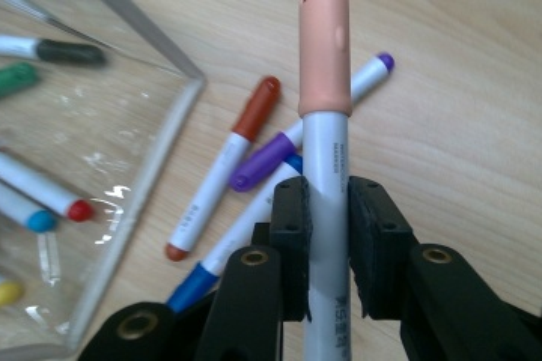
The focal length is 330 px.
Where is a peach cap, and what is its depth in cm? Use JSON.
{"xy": [324, 68], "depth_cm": 10.6}
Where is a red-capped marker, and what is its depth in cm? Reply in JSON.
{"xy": [229, 158], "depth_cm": 21.0}
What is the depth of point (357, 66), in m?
0.231
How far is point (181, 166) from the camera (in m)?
0.226
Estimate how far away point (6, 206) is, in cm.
21.8
